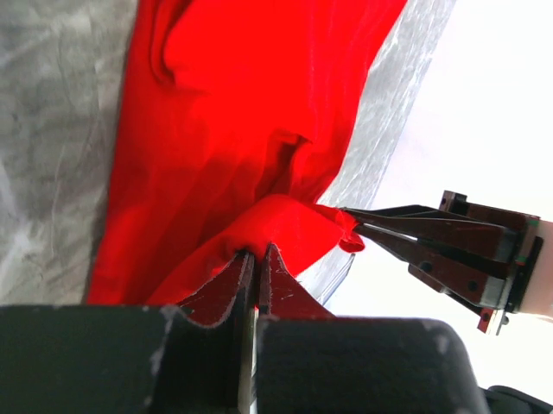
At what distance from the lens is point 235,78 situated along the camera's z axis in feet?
0.54

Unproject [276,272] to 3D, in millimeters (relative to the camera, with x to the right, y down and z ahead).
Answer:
(0, 20, 105)

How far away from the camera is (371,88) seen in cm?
37.9

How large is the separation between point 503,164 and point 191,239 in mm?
606

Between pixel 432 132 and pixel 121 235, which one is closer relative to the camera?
pixel 121 235

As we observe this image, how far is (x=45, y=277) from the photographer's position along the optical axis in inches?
5.65

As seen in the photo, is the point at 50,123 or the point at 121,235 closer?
the point at 50,123

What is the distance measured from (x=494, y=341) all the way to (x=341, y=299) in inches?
14.63

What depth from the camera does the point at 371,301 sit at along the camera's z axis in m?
0.90

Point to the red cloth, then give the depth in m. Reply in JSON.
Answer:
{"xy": [233, 147], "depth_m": 0.193}

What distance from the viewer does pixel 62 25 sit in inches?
4.17

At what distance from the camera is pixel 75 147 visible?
5.04 inches

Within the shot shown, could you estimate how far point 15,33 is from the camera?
9.7 centimetres

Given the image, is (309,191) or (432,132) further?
(432,132)

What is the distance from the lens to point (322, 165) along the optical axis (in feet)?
1.00

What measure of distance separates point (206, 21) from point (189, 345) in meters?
0.13

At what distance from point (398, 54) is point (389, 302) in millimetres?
643

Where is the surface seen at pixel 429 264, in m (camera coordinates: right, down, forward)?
(0.108, 0.039, 0.236)
